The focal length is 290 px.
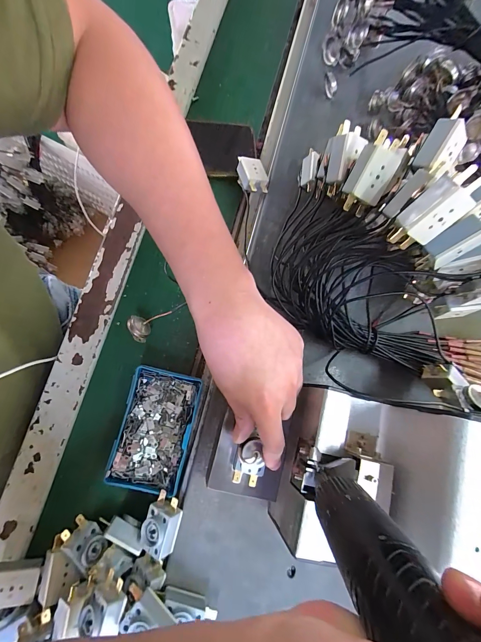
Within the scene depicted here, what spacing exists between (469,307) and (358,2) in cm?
42.6

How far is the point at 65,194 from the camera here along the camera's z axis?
2.922ft

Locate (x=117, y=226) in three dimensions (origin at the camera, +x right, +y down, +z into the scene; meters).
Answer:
(-0.146, -0.112, 0.339)

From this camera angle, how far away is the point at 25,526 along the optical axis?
0.274 meters

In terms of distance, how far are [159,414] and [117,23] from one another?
1.061ft

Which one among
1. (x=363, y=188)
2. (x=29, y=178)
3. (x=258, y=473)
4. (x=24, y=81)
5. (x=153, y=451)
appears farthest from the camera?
(x=29, y=178)

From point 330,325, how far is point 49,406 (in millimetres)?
302

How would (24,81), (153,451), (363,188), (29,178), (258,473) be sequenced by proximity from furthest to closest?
(29,178) → (153,451) → (258,473) → (363,188) → (24,81)

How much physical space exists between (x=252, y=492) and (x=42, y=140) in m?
0.950

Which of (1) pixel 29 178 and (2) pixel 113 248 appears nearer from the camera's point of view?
(2) pixel 113 248

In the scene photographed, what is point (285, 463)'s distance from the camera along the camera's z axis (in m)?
0.264

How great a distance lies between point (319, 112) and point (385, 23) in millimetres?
145

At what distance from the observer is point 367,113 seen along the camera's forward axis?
15.79 inches

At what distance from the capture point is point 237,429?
254mm

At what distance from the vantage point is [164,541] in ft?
0.833

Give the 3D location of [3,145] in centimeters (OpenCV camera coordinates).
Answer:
(-57.5, -42.5, 69.2)

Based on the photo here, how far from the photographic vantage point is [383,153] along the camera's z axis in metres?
0.226

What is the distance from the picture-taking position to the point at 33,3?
0.532 ft

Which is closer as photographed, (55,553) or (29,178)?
(55,553)

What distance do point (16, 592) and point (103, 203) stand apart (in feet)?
3.222

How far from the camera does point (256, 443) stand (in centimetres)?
25.6

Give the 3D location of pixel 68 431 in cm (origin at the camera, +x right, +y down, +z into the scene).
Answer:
(-17.7, 11.4, 29.5)

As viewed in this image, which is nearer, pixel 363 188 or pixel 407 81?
pixel 363 188
